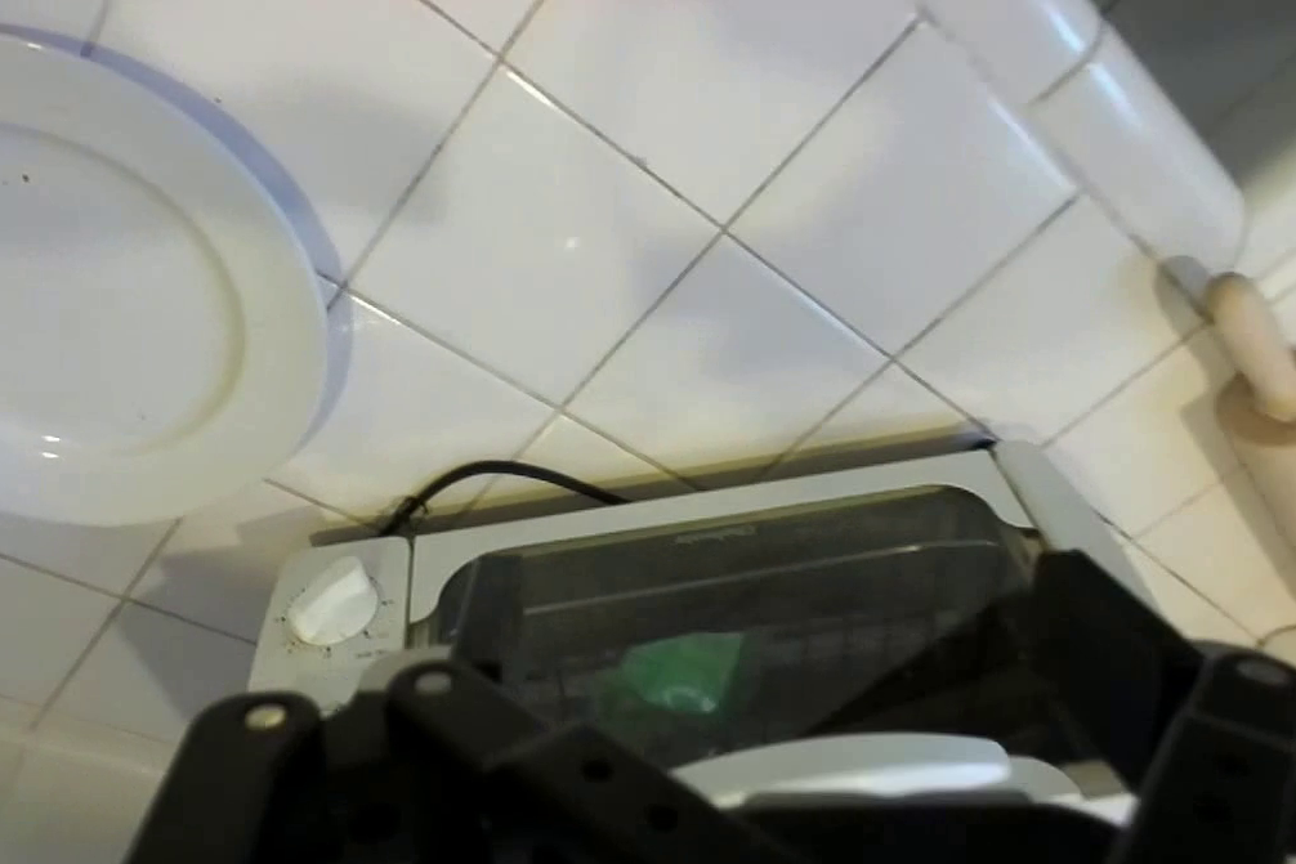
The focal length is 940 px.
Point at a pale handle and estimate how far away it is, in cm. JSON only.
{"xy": [1239, 307], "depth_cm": 41.1}
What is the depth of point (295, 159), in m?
0.349
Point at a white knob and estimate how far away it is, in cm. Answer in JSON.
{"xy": [329, 613], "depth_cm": 40.4}
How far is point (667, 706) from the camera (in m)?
0.422
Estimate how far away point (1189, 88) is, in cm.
38.5
